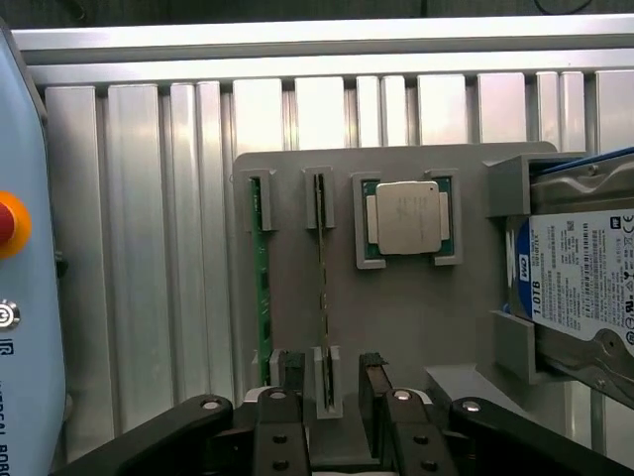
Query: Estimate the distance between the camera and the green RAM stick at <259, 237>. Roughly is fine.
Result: Its depth is about 0.23 meters.
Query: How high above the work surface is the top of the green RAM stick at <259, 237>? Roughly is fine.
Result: It reaches 0.03 meters.
